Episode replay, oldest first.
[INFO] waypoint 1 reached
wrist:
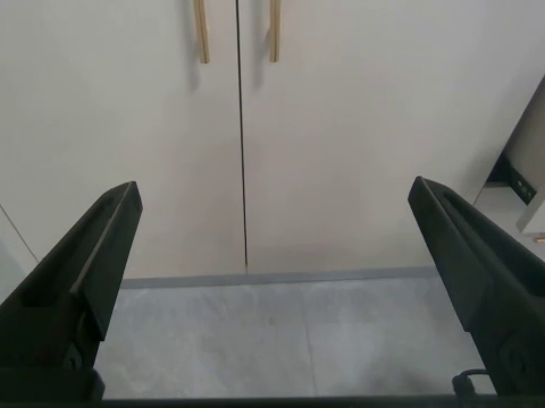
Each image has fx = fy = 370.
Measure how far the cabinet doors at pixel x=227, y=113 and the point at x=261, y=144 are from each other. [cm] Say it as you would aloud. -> seven centimetres
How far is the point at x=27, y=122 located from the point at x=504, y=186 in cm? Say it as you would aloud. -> seventy-two centimetres
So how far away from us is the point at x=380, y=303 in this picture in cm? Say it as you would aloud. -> eighty centimetres
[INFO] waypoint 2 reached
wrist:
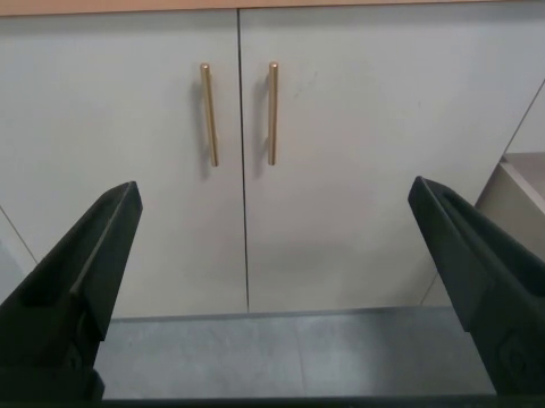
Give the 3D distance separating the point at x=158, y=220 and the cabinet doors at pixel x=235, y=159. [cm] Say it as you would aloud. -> eighteen centimetres
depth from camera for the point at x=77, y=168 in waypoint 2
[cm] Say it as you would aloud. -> fifty-one centimetres
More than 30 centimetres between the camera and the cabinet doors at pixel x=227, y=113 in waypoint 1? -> yes
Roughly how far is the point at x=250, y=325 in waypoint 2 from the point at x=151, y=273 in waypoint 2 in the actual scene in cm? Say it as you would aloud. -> thirty-three centimetres
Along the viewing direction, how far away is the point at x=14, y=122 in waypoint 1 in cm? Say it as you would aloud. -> forty-five centimetres
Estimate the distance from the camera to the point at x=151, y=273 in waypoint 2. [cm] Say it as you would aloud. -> sixty-nine centimetres
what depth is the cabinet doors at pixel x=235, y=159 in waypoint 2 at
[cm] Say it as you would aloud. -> fifty-three centimetres
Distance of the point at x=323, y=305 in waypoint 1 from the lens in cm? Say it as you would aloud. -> eighty centimetres
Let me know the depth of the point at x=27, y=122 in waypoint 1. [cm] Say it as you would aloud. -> forty-six centimetres
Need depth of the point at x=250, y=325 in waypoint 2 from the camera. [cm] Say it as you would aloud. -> ninety centimetres
